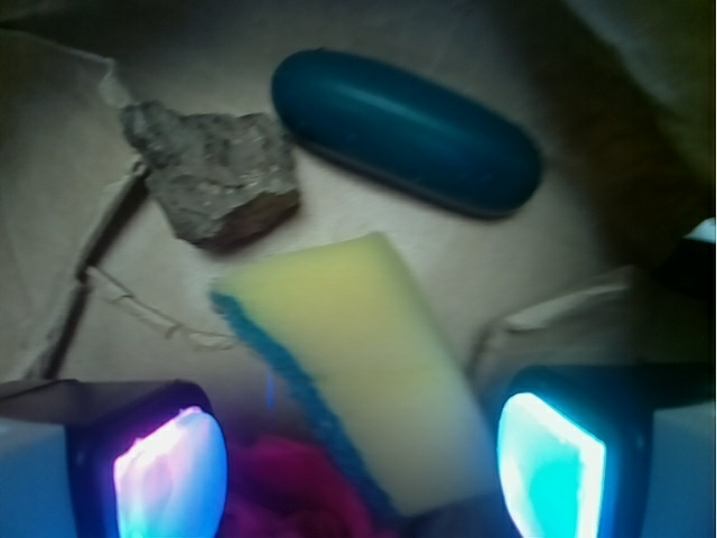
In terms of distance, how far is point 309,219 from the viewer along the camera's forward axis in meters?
0.101

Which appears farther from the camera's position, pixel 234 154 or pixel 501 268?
pixel 501 268

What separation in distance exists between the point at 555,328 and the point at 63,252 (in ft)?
0.442

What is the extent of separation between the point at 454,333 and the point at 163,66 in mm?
110

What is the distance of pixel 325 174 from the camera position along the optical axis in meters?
0.101

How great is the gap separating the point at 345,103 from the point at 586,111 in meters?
0.060

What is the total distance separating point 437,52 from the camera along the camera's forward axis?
9.0cm

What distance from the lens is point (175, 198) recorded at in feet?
0.249

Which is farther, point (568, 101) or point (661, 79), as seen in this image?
point (568, 101)

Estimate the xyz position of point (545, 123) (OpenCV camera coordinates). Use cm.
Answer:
(5.3, -3.9, 9.2)

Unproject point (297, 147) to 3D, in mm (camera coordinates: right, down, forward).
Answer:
(-12, -35, 101)

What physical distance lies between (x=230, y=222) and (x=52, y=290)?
5.8cm

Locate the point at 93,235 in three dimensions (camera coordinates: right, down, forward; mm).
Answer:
(-66, -10, 95)

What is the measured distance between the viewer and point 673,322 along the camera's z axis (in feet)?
0.318

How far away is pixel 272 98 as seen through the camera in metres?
0.091

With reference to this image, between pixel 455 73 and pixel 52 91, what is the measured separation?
112 mm

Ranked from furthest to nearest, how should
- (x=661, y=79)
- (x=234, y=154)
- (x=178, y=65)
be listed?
(x=178, y=65) → (x=234, y=154) → (x=661, y=79)

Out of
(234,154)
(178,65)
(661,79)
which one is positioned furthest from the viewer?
(178,65)

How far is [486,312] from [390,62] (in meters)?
0.071

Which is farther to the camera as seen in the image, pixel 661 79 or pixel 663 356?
pixel 663 356

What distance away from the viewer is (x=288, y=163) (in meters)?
0.087

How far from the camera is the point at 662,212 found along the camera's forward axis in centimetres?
9.2

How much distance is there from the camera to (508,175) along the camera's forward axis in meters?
0.086
